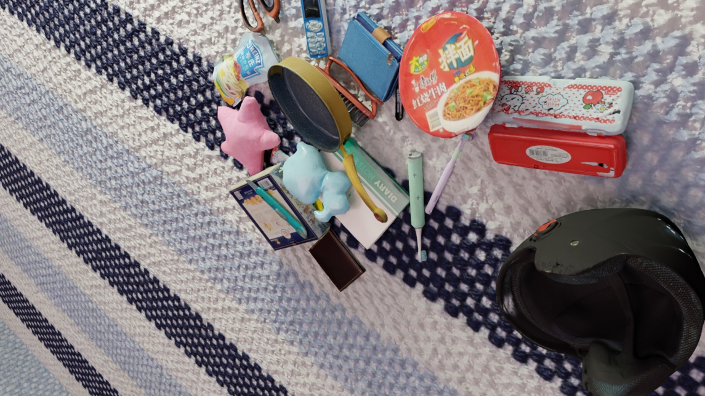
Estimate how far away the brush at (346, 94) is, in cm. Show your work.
Edge pixels: (328, 56), (371, 119)
True span parallel to the image plane: about 14.3 cm
Apparent span = sqrt((371 - 328)^2 + (119 - 56)^2) = 76 px
Focal length: about 560 px
Depth = focal length * true span / apparent span = 560 * 14.3 / 76 = 105.4 cm
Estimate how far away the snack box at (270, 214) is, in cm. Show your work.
Edge pixels: (253, 175), (305, 242)
True span parallel to the image plane: about 18.9 cm
Apparent span = sqrt((305 - 253)^2 + (242 - 175)^2) = 85 px
Depth = focal length * true span / apparent span = 560 * 18.9 / 85 = 124.5 cm
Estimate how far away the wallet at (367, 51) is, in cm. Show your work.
Edge pixels: (346, 29), (397, 85)
True span parallel to the image plane: about 13.4 cm
Apparent span = sqrt((397 - 346)^2 + (85 - 29)^2) = 76 px
Depth = focal length * true span / apparent span = 560 * 13.4 / 76 = 98.7 cm
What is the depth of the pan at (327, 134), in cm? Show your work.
Edge pixels: (273, 65), (386, 222)
True span parallel to the image plane: about 35.9 cm
Apparent span = sqrt((386 - 273)^2 + (222 - 65)^2) = 193 px
Depth = focal length * true span / apparent span = 560 * 35.9 / 193 = 104.2 cm
